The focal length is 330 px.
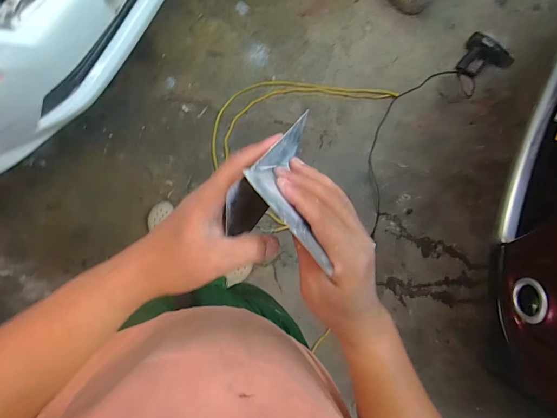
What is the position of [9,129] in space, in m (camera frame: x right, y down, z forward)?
(-0.751, -0.223, 0.910)

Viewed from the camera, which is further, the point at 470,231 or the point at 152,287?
the point at 470,231

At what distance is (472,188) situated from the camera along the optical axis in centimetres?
164.1

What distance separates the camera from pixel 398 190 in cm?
152.4

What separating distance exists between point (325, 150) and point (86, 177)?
3.363ft

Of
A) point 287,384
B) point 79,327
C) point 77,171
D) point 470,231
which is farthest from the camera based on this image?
point 470,231

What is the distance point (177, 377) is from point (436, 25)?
186.2 cm

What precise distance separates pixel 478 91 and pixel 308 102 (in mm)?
805

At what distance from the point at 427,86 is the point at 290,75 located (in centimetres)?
66.8

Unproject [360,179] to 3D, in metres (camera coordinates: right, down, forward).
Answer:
(0.375, -0.135, 1.486)

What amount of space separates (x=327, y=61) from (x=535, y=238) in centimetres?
106.5

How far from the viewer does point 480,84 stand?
1.518 meters

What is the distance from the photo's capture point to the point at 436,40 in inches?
59.95

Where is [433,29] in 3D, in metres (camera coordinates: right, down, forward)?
(0.754, -0.874, 1.586)

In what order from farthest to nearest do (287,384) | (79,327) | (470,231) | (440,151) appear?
(470,231), (440,151), (287,384), (79,327)

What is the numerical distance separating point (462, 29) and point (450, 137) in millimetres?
528

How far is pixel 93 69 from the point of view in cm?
102.4

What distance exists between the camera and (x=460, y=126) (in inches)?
58.17

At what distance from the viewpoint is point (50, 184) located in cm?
132.6

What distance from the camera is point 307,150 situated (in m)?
1.475

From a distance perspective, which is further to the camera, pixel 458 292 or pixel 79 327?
pixel 458 292

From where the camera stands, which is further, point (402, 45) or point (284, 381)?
point (402, 45)

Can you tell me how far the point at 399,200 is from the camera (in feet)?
5.021
